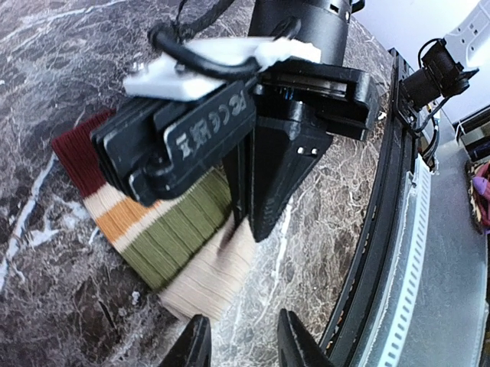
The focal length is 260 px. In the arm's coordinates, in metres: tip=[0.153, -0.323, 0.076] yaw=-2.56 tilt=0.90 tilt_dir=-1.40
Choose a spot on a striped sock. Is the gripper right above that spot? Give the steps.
Striped sock: pixel (161, 237)
Going straight down, the gripper lands at: (193, 308)
Error right in the picture ≈ -0.022 m
Error up in the picture ≈ 0.041 m
Picture right, in the arm's axes = (cos(yaw), sin(yaw)) = (cos(-2.56), sin(-2.56)) = (-0.836, -0.549)
Picture up, in the arm's axes = (-sin(yaw), cos(yaw)) = (0.549, -0.836)
Move = error right · picture right + error up · picture up = -0.022 · (-0.836, -0.549) + 0.041 · (0.549, -0.836) = (0.041, -0.022) m
Target = tip + move = (0.153, -0.323) + (0.041, -0.022) = (0.194, -0.345) m
Length of the move = √(0.041² + (-0.022)²) = 0.047 m
Lined up (within 0.02 m)? 0.047 ≥ 0.02, so no
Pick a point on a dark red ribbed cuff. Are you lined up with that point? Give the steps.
Dark red ribbed cuff: pixel (73, 149)
Going straight down, the gripper lands at: (193, 308)
Error right in the picture ≈ -0.083 m
Error up in the picture ≈ 0.087 m
Picture right, in the arm's axes = (cos(yaw), sin(yaw)) = (cos(-2.56), sin(-2.56)) = (-0.836, -0.549)
Picture up, in the arm's axes = (-sin(yaw), cos(yaw)) = (0.549, -0.836)
Move = error right · picture right + error up · picture up = -0.083 · (-0.836, -0.549) + 0.087 · (0.549, -0.836) = (0.117, -0.027) m
Target = tip + move = (0.153, -0.323) + (0.117, -0.027) = (0.270, -0.350) m
Length of the move = √(0.117² + (-0.027)²) = 0.120 m
Lined up (within 0.02 m)? 0.120 ≥ 0.02, so no
